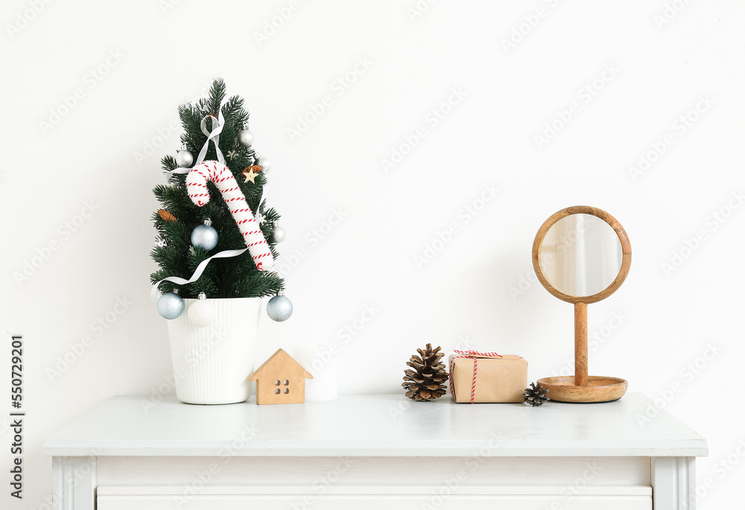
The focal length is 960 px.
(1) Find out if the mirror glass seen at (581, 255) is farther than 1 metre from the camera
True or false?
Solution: true
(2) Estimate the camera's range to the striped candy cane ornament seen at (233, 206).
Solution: 1.53 metres
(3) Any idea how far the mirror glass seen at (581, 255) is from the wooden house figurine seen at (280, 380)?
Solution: 0.54 metres
